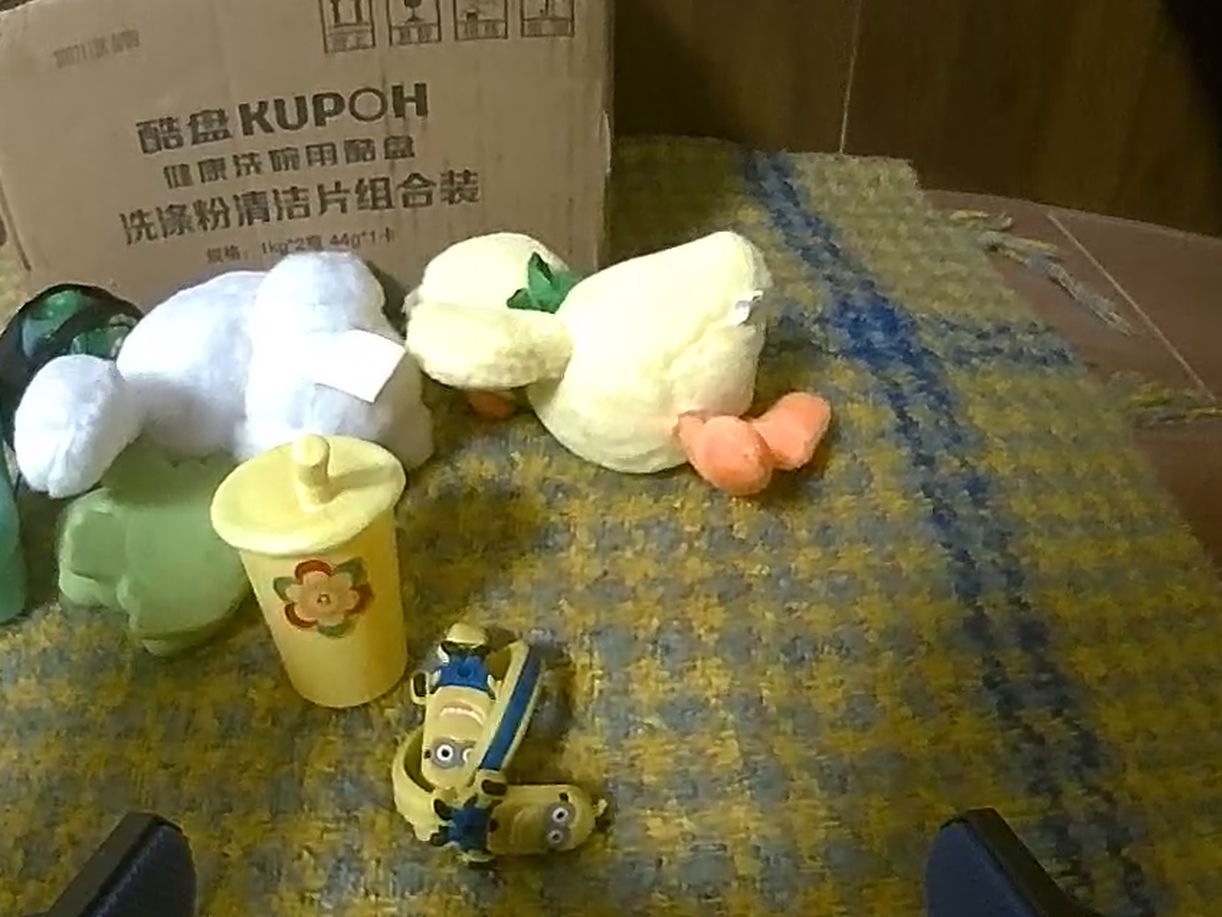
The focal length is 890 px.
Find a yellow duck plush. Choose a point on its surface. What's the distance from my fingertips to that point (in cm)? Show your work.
Where the fingertips would meet: pixel (566, 810), depth ≈ 12.9 cm
Yellow duck plush: pixel (636, 357), depth ≈ 22.7 cm
Ahead = object depth - fingertip depth = 22.7 - 12.9 = 9.8 cm
Right of the fingertips ≈ 1.9 cm
Down from the fingertips ≈ -9.0 cm
Total distance = √(ahead² + right² + down²) = √(9.8² + 1.9² + (-9.0)²) = 13.4 cm
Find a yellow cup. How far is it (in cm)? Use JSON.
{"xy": [310, 507], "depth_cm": 17.9}
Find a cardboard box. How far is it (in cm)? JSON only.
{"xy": [389, 85], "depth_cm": 26.2}
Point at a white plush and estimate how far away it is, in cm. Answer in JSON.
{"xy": [229, 364], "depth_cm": 22.8}
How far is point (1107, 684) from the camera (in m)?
0.208
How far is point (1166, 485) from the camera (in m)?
0.260
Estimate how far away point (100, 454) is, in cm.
19.3
